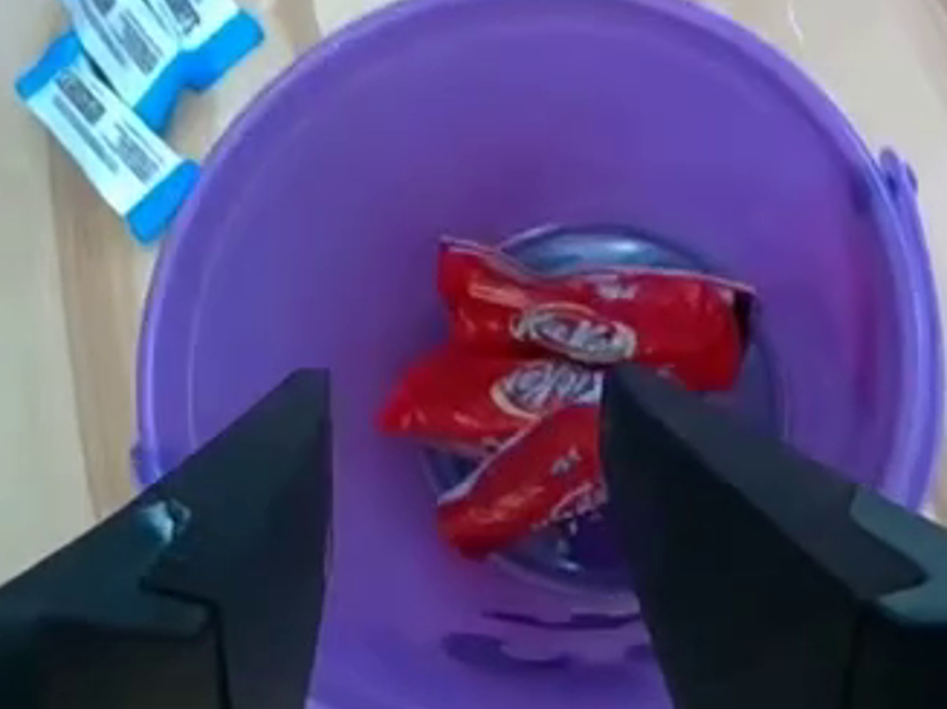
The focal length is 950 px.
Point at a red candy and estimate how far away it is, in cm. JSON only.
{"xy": [661, 319], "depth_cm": 24.5}
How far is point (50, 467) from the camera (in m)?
0.336
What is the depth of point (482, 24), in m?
0.192
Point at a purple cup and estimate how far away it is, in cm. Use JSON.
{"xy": [528, 102], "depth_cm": 21.3}
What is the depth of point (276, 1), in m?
0.349
